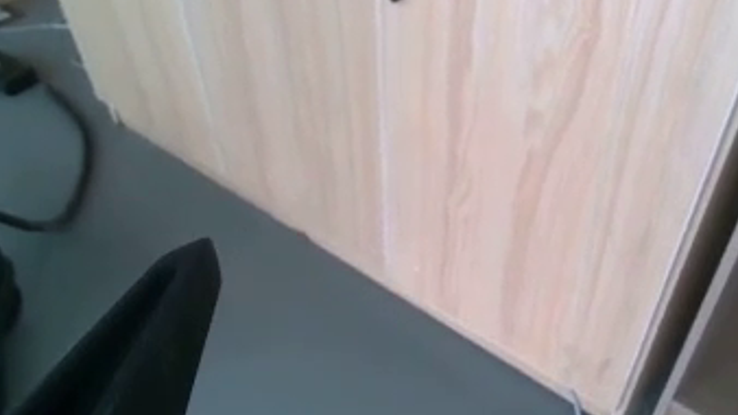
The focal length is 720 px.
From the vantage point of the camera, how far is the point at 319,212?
1.109 m

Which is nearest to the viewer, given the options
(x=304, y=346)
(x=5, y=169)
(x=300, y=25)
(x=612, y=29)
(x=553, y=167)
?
(x=612, y=29)

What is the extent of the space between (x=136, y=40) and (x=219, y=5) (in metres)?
0.254

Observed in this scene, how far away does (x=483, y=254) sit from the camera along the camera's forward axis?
2.973ft

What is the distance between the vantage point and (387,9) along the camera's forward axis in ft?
2.636

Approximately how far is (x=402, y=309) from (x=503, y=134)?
419 millimetres

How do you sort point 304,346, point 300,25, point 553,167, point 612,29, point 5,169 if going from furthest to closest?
point 5,169
point 304,346
point 300,25
point 553,167
point 612,29

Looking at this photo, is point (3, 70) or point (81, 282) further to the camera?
point (3, 70)

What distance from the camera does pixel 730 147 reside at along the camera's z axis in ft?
2.067

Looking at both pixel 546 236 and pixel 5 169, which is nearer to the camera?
pixel 546 236

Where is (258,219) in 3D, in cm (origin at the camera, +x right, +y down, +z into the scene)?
(-18.5, 2.4, 125.1)

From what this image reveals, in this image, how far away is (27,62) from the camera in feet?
5.131

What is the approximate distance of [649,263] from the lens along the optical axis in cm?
74.4

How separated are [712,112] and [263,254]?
764mm

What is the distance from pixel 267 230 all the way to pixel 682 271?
705 mm

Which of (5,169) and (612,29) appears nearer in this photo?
(612,29)

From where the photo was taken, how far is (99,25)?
123.5cm

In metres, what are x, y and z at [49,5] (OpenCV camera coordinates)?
(-0.701, -0.437, 1.715)

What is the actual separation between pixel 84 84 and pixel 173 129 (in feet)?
1.169

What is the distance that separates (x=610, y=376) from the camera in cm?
87.8

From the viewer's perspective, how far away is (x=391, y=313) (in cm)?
111.0

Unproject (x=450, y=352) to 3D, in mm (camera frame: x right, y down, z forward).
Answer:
(122, 218, 1058)

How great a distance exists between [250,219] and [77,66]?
57.8 cm
